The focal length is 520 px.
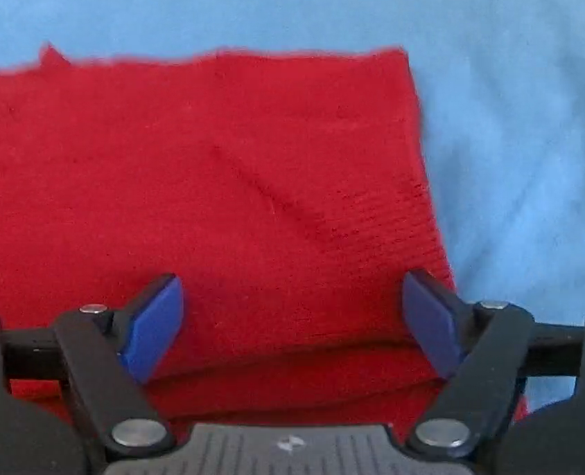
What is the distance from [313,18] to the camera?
0.24 m

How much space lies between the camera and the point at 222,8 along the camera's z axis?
0.27 meters

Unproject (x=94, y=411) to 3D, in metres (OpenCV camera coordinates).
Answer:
(-0.027, 0.025, 0.065)

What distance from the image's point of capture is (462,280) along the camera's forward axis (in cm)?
13.4

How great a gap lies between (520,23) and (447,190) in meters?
0.12

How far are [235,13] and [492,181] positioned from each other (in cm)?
17.8

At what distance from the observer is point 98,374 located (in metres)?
0.07

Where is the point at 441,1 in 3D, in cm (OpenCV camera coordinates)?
(7.8, -12.0, 23.7)

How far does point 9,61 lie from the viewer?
0.28 meters

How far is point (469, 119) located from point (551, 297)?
78 millimetres

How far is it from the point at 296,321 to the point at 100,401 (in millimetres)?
70

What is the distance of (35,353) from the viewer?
0.273 feet

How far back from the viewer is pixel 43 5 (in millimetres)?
338

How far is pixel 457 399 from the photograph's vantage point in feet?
0.22

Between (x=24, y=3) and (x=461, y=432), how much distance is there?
43.5cm

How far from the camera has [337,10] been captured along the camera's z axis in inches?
9.66

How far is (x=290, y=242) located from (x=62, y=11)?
0.965 feet

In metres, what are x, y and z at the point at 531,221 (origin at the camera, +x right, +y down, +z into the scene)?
(0.071, -0.003, 0.142)
